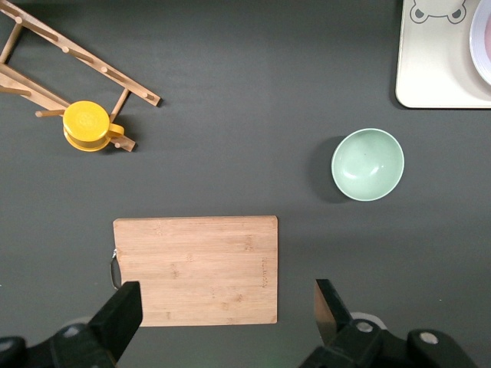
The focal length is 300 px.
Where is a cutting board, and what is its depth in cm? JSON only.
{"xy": [205, 271], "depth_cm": 61.5}
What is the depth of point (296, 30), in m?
0.549
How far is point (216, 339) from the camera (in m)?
0.658
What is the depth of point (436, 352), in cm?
9.0
